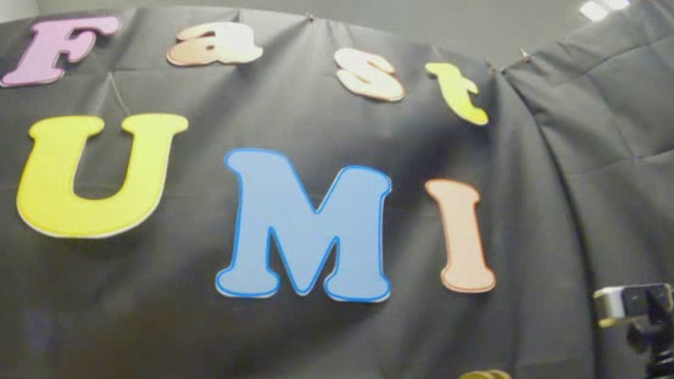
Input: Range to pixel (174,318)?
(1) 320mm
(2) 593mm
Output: 2
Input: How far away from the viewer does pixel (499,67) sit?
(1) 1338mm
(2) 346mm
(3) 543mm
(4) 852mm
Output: 1
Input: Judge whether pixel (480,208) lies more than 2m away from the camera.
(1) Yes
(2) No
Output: 2
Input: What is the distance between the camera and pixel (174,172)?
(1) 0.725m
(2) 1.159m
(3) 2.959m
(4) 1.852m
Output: 1
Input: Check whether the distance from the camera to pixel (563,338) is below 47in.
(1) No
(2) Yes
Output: 2
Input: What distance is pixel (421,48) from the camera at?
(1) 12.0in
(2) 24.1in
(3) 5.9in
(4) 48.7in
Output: 4
